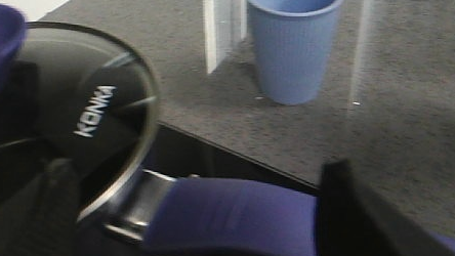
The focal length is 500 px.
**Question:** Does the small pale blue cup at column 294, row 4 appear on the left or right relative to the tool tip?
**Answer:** right

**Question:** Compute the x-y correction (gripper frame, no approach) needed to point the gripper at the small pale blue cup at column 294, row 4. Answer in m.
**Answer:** right 0.094 metres, down 0.051 metres

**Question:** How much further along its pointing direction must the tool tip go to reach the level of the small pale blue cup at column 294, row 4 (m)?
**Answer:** roughly 0.362 metres

